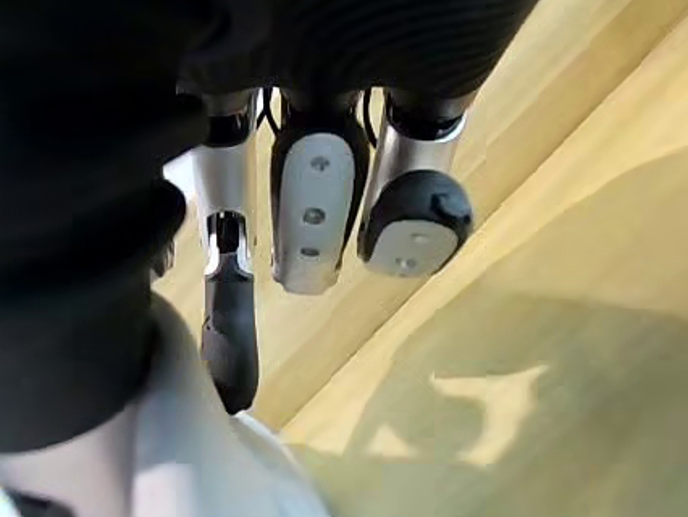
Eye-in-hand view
Input: For the point at (131, 425) and the point at (637, 433), whose distance to the camera is larger?
Output: point at (637, 433)
Input: The point at (348, 511): how much farther than the point at (249, 317)? In inches, please. Digits only.
Output: 1.6
Input: closer one? the point at (625, 386) / the point at (37, 462)
Output: point at (37, 462)
Input: How far is the point at (369, 256) from where the picture was taken? In inches, please. Digits only.
Output: 4.6
